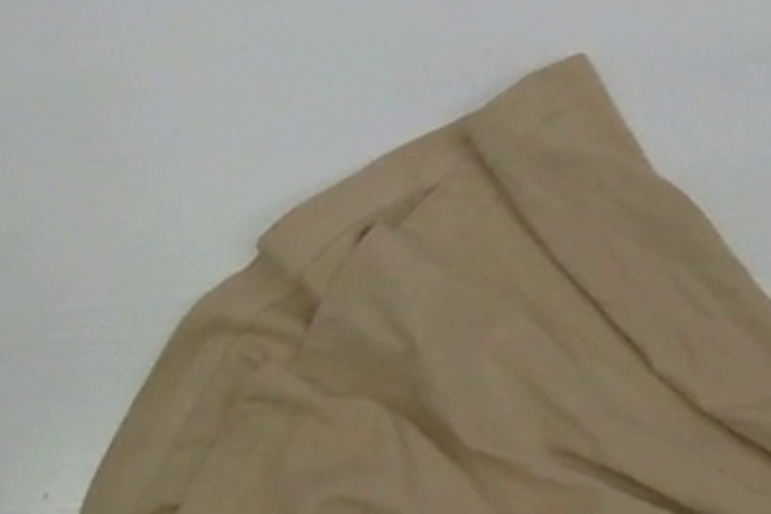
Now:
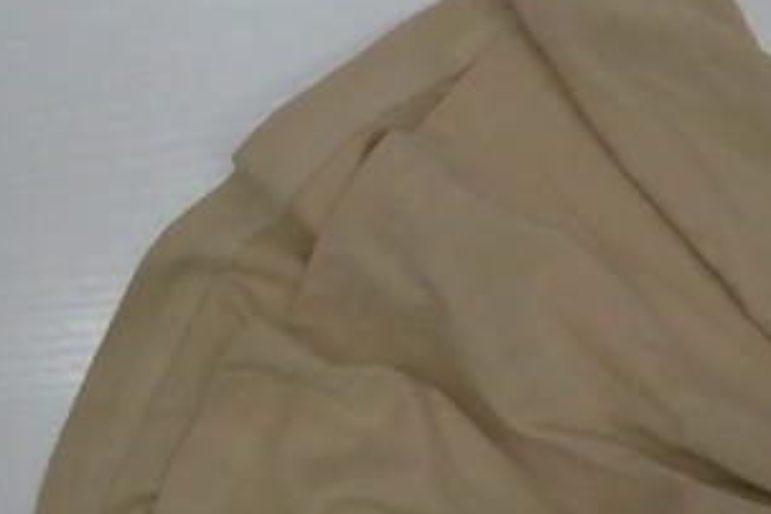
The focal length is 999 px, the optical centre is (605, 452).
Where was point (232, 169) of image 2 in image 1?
[255, 254]
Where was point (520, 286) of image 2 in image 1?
[475, 340]
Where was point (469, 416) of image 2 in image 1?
[433, 439]
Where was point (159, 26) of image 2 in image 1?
[204, 153]
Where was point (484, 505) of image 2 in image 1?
[445, 507]
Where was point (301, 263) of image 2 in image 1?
[305, 325]
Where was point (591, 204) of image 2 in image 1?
[530, 284]
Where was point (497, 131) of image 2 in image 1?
[458, 230]
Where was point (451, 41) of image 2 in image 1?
[425, 166]
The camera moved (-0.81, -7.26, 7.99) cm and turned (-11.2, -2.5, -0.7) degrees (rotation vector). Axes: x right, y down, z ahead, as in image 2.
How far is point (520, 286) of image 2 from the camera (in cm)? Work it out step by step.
Match in image 1: (475, 340)
Lens distortion: small
With the camera's turn undone = (475, 340) rotated by (11.2, 2.5, 0.7) degrees = (517, 135)
Parallax in y = 135 - 286 = -151 px
Pixels from centre = 135 - 452 = -317 px
Depth = (focal length · move down - pixels from centre · move ahead) / parallax = (999 · (-7.26) - (-317) · 7.99) / (-151) = (-7252.74 - (-2532.83)) / (-151) = -4719.91 / (-151) = 31.3 cm
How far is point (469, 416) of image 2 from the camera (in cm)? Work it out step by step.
Match in image 1: (433, 439)
Lens distortion: small
With the camera's turn undone = (433, 439) rotated by (11.2, 2.5, 0.7) degrees = (476, 239)
Parallax in y = 239 - 416 = -177 px
Pixels from centre = 239 - 452 = -213 px
Depth = (focal length · move down - pixels from centre · move ahead) / parallax = (999 · (-7.26) - (-213) · 7.99) / (-177) = (-7252.74 - (-1701.87)) / (-177) = -5550.87 / (-177) = 31.4 cm
